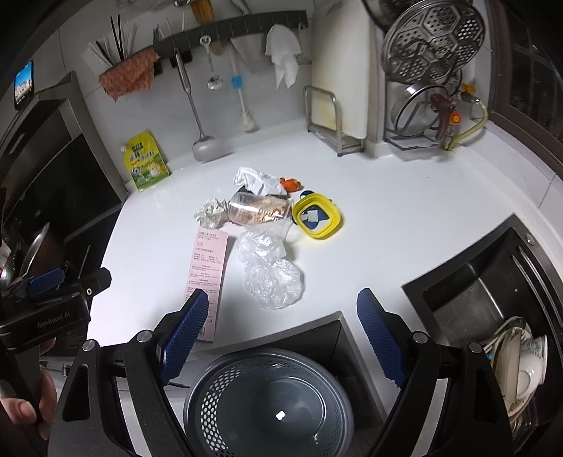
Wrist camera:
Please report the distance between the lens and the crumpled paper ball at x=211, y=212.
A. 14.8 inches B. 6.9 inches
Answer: A
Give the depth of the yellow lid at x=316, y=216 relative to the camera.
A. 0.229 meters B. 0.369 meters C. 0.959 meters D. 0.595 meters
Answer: B
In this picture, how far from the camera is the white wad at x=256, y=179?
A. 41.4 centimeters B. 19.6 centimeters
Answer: A
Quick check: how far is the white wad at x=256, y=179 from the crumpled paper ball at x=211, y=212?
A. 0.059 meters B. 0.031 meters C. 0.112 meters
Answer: C
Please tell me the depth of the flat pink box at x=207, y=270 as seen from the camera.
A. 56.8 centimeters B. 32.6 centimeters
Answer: B
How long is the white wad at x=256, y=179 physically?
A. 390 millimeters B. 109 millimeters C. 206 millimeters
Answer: B
